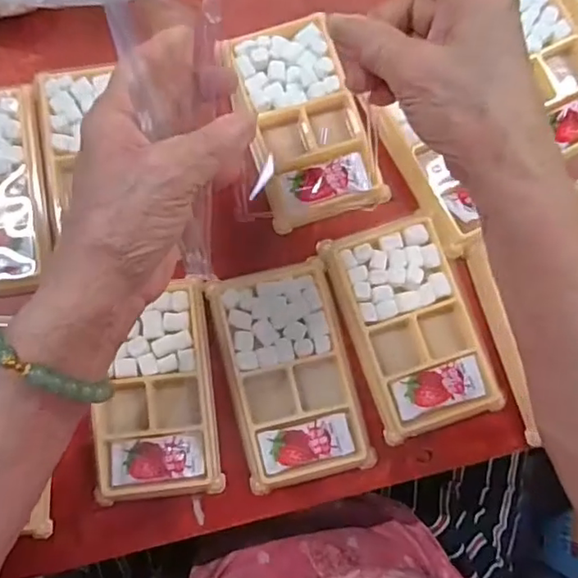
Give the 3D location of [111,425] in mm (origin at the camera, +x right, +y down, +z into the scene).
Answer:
(-114, 88, 349)

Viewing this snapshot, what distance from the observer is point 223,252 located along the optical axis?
0.377 m

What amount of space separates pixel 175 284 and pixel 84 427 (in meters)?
0.109

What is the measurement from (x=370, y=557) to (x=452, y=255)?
0.775ft

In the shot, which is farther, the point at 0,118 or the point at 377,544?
the point at 377,544

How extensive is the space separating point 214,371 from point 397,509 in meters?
0.250

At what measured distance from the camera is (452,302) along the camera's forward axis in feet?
1.238

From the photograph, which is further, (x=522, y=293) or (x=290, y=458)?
(x=290, y=458)

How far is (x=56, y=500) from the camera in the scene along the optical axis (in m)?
0.342

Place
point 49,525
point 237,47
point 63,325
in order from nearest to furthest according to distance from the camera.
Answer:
point 63,325 → point 49,525 → point 237,47

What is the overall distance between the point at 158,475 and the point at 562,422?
227 millimetres

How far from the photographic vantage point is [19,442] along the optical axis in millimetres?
239

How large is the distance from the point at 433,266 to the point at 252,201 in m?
0.127

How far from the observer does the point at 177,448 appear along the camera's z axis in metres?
0.344

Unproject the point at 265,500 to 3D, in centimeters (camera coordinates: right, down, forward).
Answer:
(-1.5, 13.6, 35.4)

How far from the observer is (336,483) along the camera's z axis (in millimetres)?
359

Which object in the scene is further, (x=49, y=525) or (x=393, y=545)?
(x=393, y=545)

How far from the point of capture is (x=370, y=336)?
37.0 cm

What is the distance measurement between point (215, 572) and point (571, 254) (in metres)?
0.328

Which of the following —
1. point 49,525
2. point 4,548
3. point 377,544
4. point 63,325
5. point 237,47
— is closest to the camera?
point 63,325

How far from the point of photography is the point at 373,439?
0.365 meters

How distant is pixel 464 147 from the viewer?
0.256 metres

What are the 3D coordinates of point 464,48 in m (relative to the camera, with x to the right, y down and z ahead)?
(0.075, -0.103, 0.256)
